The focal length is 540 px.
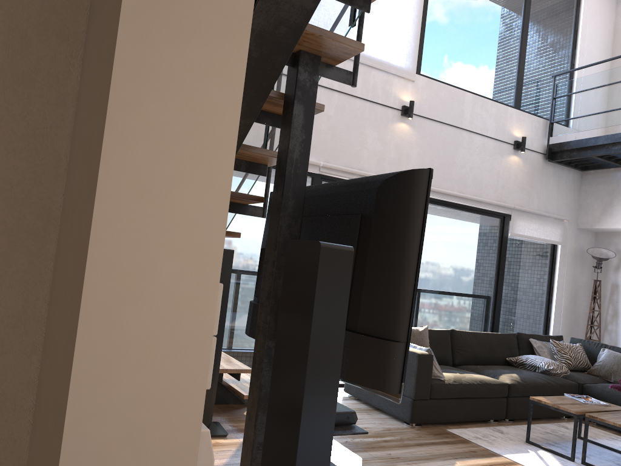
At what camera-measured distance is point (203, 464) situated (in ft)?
1.95

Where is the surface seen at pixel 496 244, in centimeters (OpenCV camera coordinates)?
(223, 4, 642)

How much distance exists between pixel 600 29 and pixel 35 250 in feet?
26.8

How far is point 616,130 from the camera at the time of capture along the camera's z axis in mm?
7118

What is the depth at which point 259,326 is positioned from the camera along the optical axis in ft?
7.05

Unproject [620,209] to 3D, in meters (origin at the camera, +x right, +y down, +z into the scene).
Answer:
(3.76, -0.39, 6.54)

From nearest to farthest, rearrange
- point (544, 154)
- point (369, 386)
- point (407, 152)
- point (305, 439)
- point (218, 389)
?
1. point (305, 439)
2. point (369, 386)
3. point (218, 389)
4. point (407, 152)
5. point (544, 154)

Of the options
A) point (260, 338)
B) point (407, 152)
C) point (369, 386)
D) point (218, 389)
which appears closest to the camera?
point (369, 386)

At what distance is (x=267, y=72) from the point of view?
1838mm

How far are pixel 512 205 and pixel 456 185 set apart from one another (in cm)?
88

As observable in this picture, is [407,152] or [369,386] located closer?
[369,386]

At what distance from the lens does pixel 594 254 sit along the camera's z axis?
6878mm

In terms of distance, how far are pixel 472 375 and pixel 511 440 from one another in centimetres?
67

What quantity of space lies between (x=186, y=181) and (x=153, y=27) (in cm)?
15

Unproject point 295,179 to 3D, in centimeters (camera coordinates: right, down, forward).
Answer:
(-6, -24, 214)

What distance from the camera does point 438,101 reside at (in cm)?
583

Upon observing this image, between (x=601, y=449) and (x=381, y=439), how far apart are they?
1.82 meters

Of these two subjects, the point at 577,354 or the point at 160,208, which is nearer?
the point at 160,208

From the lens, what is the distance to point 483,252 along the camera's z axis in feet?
20.7

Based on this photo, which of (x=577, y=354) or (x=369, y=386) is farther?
(x=577, y=354)

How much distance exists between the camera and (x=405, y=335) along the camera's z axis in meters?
1.71

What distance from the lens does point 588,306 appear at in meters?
7.15

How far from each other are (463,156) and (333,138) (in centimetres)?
170
